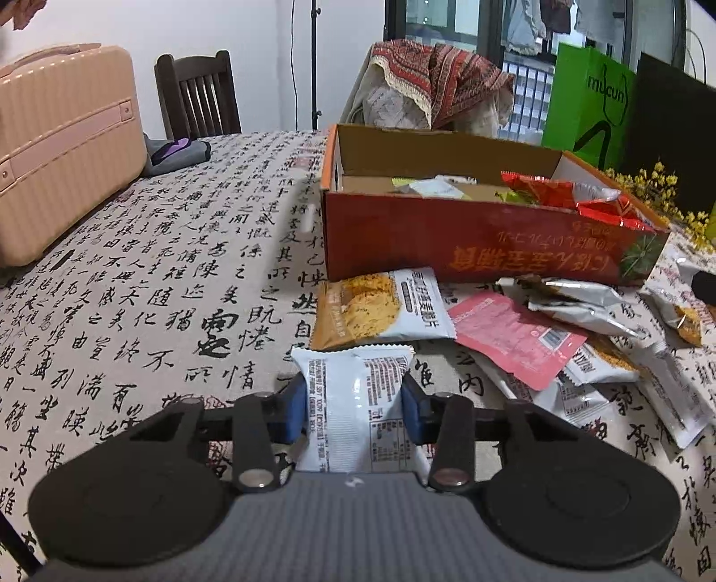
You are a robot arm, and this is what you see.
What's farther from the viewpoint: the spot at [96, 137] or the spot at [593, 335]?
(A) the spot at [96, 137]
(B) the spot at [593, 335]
A

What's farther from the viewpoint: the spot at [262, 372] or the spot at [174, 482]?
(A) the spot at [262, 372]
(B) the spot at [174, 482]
A

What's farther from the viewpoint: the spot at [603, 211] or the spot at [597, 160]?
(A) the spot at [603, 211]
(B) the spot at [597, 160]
B

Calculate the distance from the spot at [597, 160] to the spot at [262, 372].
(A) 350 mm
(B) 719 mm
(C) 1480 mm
B

